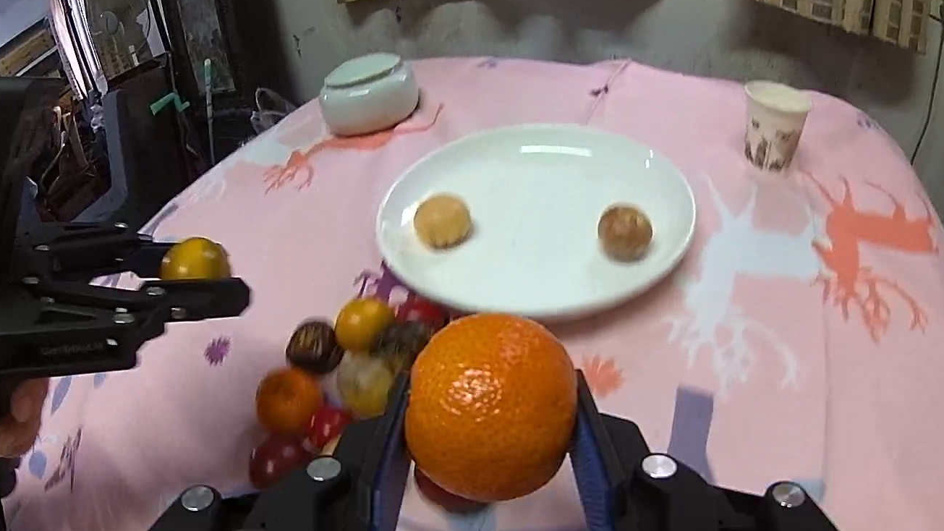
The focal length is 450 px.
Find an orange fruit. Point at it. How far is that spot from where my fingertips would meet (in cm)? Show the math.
Where the fingertips would meet: at (496, 394), depth: about 12.9 cm
Orange fruit: at (489, 424), depth: about 8.6 cm
Ahead = object depth - fingertip depth = 8.6 - 12.9 = -4.3 cm
Right of the fingertips: about -0.2 cm
Down from the fingertips: about -0.6 cm
Straight-line distance = sqrt(ahead^2 + right^2 + down^2) = sqrt((-4.3)^2 + (-0.2)^2 + (-0.6)^2) = 4.3 cm
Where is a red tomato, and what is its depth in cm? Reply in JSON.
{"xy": [275, 456], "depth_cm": 20.6}
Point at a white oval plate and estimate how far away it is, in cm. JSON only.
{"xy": [537, 189], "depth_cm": 40.6}
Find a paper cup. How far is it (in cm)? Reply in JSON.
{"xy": [778, 111], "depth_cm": 33.1}
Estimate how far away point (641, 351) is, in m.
0.270
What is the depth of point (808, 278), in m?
0.278
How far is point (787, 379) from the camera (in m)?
0.229
